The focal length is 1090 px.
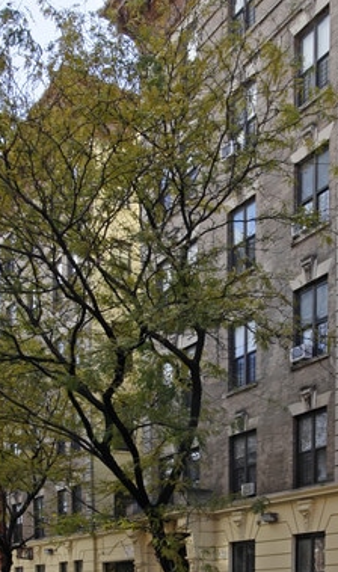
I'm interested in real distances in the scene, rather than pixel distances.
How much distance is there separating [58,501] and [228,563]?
51.2 feet

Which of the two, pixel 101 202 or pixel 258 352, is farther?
pixel 258 352

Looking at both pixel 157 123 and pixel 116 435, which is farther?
pixel 116 435

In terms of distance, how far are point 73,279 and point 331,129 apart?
8.05 meters

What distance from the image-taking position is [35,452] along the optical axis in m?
30.8

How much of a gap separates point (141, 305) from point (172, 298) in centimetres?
64

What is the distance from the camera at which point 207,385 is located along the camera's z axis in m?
29.4

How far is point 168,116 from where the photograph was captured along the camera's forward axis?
60.8ft

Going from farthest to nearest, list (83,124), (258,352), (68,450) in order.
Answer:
(68,450)
(258,352)
(83,124)

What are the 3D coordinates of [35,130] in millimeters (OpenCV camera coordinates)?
(-2262, -2625, 18289)

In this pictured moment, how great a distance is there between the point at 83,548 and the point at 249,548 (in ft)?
44.7

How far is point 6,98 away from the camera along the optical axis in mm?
17962

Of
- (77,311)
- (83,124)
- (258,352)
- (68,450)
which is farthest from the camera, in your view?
(68,450)

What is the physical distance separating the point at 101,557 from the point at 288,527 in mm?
14307

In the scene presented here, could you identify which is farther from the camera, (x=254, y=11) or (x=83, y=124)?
(x=254, y=11)

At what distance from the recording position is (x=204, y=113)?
18.8m

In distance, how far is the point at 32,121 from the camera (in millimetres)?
17966

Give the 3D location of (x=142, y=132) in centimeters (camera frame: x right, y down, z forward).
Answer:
(-45, -261, 1839)

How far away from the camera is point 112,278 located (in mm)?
19567

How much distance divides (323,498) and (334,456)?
3.21ft

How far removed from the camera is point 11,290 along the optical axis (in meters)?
18.3

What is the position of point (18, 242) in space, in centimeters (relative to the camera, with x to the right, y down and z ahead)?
(-261, -76, 1891)

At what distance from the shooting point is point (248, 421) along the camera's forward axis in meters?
27.1
